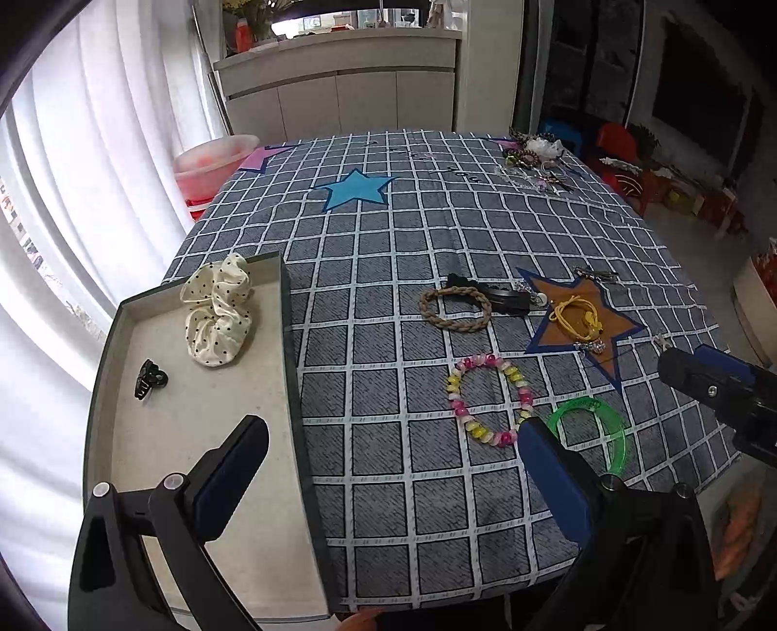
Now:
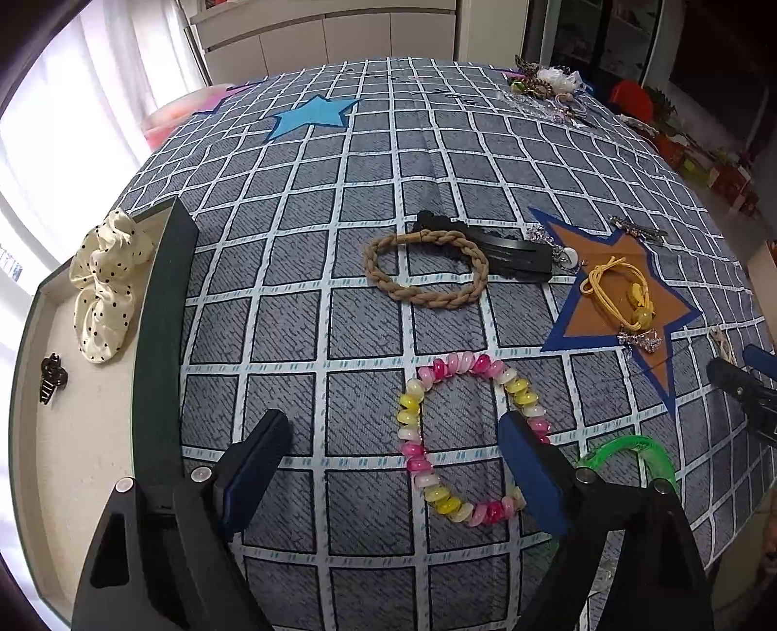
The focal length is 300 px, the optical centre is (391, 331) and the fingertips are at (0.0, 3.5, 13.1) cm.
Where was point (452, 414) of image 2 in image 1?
[476, 387]
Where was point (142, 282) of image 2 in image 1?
[255, 310]
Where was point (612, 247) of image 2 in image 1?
[574, 289]
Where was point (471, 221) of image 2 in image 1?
[480, 279]
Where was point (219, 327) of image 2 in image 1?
[326, 343]
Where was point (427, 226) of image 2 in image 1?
[454, 284]
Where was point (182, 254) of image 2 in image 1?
[286, 293]
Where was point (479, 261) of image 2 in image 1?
[486, 304]
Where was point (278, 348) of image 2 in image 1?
[370, 355]
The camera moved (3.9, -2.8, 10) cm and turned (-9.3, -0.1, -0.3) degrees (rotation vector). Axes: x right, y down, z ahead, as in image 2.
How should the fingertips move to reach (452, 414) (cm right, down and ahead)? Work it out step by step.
In image 1: (476, 387)
Lens distortion: small
With the camera's turn undone = (476, 387) rotated by (9.3, 0.1, 0.3) degrees = (475, 338)
Disparity in y = 338 − 414 = -76 px
Pixels from centre = 338 − 331 = 7 px
Depth = (focal length × move down − pixels from centre × move ahead) / disparity = (300 × (-2.8) − 7 × 10) / (-76) = (-840 − 70) / (-76) = -910 / (-76) = 12.0 cm
Right of the camera ≈ 2.5 cm
Down from the camera ≈ 3.5 cm
From the fingertips = (right, down, depth) − fingertips = (2.5, 3.5, 12.0) − (0.0, 3.5, 13.1) = (2.5, 0.0, -1.1) cm
Is that point where the fingertips would close? maybe
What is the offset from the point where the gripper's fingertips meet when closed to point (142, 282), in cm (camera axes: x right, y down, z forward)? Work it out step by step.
In image 1: (255, 310)
Lens distortion: too large to triangulate
Estimated depth ≈ 14.6 cm
Right of the camera ≈ -16.5 cm
Down from the camera ≈ -3.3 cm
From the fingertips = (right, down, depth) − fingertips = (-16.5, -3.3, 14.6) − (0.0, 3.5, 13.1) = (-16.5, -6.8, 1.5) cm
Is that point where the fingertips would close? no
